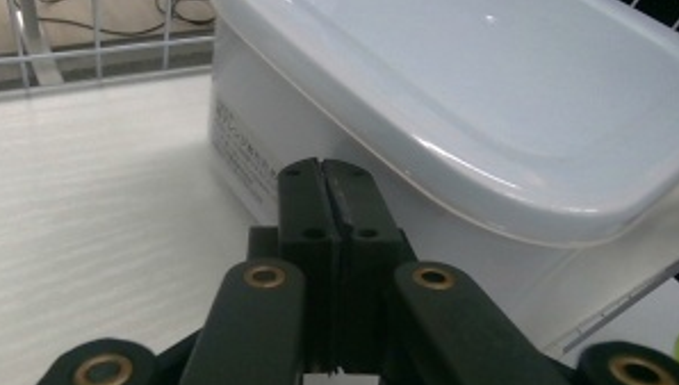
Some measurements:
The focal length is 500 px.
1. Need depth of the surface at (655,326) from the camera.
46.2 cm
2. At what distance from the camera does the surface at (372,267) appear?
8.8 cm
3. From where this photo was taken, how far away is the surface at (641,377)?
6.4 cm
4. How far is the surface at (249,354) from me, looking through this camera?
6.0 cm
5. depth of the surface at (472,308)
7.2 cm
6. Report the point-to-point distance between the surface at (372,267) and the surface at (415,320).
1.9 cm
7. From the camera, how far is the surface at (415,320)?
7.0 cm
8. So how far away from us is the surface at (374,342) in this picture?
8.9 cm
